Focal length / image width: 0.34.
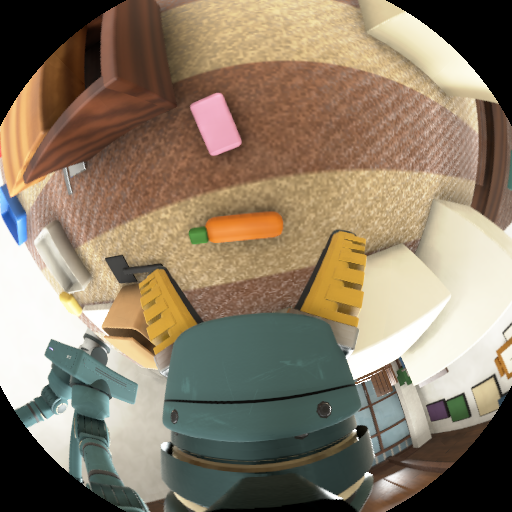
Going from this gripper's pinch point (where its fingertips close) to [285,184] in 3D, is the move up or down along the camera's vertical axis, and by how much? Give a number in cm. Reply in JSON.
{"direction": "up", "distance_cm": 7.5}

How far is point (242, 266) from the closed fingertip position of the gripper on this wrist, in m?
0.09

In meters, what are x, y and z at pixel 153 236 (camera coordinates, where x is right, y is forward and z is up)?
(-0.116, 0.171, 0.022)

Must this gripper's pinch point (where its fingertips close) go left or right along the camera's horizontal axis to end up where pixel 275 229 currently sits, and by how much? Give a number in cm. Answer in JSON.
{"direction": "right", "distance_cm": 2.2}

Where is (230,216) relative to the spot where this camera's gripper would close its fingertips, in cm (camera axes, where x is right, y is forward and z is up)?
(-1.9, 3.8, 4.3)

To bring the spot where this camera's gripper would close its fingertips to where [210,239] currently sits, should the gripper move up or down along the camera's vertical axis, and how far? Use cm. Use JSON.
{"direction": "up", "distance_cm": 2.2}

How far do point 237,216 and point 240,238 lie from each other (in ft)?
0.07

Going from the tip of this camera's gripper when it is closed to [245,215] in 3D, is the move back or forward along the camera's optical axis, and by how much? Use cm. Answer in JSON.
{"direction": "forward", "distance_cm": 3.7}

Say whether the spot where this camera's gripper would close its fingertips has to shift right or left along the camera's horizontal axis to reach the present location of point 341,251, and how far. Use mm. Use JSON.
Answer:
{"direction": "right", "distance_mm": 50}

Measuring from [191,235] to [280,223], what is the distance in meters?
0.08

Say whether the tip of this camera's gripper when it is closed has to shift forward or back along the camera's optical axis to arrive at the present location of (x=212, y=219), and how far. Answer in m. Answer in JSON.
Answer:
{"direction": "forward", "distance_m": 0.036}

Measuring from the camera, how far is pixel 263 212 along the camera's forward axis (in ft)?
0.52

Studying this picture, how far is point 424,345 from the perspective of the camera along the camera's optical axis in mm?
177

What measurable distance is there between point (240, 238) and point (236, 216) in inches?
0.82

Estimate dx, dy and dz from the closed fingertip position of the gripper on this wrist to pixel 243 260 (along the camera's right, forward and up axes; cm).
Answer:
(-1.0, 8.2, 0.2)

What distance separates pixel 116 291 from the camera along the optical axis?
21.7 cm

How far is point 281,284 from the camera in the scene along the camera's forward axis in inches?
8.98

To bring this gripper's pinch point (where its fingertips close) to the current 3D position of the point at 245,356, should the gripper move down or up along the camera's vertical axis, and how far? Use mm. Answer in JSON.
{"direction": "down", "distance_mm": 16}

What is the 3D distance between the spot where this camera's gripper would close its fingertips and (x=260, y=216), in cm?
5.6

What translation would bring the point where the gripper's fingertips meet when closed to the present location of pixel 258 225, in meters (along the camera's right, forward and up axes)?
(0.007, 0.035, 0.034)
